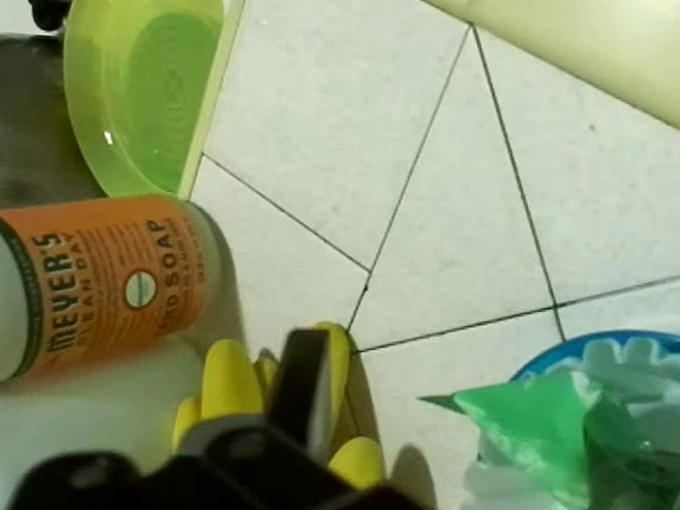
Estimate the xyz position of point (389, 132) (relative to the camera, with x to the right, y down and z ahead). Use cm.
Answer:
(2.0, -4.8, 33.9)

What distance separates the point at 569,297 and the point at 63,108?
1.469 ft

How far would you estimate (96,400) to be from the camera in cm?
37.3

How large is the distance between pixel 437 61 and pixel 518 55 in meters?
0.033

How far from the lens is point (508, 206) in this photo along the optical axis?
0.311 meters

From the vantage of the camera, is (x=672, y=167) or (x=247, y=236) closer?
(x=672, y=167)

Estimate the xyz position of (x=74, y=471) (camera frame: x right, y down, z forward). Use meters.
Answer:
(-0.032, 0.026, 0.108)

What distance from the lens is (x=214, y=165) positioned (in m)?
0.400

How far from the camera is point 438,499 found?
1.154 feet

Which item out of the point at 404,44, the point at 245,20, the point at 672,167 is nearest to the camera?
the point at 672,167

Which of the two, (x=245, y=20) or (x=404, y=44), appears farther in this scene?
(x=245, y=20)

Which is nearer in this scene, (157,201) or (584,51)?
(584,51)

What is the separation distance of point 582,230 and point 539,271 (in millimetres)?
22

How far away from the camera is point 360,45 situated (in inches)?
13.45

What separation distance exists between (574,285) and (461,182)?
2.27 inches

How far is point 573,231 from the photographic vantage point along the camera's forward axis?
29.7cm

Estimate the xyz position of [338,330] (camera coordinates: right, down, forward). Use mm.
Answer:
(0, 32, 364)

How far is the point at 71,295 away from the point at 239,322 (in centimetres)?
8.5

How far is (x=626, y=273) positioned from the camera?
0.287 metres

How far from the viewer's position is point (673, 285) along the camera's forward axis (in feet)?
0.910

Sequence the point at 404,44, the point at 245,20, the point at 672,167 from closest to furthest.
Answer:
1. the point at 672,167
2. the point at 404,44
3. the point at 245,20

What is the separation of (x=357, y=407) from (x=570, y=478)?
6.49 inches

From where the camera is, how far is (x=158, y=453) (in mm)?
394
